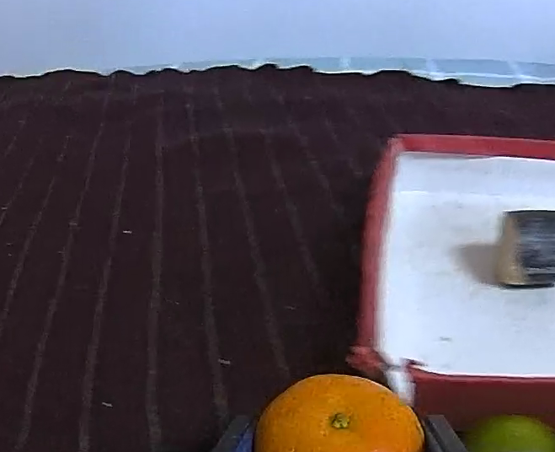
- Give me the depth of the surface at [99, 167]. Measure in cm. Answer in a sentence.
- The camera is separated from the surface at [99, 167] by 41.7 centimetres.
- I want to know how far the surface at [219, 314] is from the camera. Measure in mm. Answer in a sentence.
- The z-distance from the camera to the surface at [219, 314] is 270 millimetres.
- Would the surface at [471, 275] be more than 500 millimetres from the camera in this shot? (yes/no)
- No.
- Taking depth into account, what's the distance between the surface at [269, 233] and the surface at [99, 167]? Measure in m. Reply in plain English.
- Straight-line distance, the surface at [269, 233] to the surface at [99, 167]: 0.154 metres.
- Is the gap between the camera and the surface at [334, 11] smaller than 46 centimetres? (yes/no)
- No.
